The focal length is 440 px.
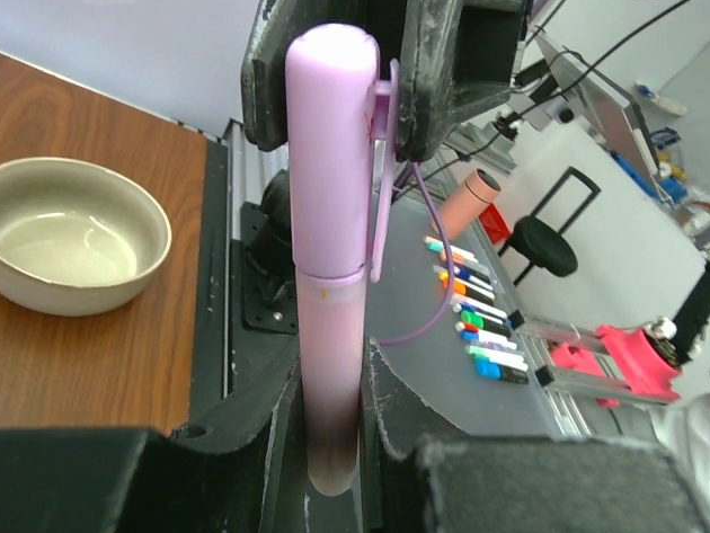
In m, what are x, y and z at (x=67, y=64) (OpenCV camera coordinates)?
(-0.394, -0.276, 0.600)

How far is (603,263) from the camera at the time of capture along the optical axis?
222.2cm

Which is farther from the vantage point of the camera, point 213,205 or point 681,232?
point 681,232

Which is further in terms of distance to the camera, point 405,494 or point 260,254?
point 260,254

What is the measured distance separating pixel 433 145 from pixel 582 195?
2376 millimetres

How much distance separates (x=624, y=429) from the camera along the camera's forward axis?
0.832m

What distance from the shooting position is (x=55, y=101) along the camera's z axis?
20.60 inches

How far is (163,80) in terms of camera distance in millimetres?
639

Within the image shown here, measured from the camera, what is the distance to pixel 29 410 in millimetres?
308

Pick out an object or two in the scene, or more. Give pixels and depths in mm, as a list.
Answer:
- pink pen (328,381): 103 mm
- pale pink cap (331,144): 71 mm

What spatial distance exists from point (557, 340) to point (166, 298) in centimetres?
69.6

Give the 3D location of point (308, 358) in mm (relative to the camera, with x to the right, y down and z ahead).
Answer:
(-11, 21, 102)

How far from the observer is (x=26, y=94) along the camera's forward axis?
505 mm

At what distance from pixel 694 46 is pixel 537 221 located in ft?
5.023

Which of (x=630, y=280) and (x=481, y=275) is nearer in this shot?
(x=481, y=275)

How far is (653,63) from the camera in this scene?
2.436m

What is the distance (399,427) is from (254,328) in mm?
404

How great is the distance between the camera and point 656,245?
206.6 centimetres
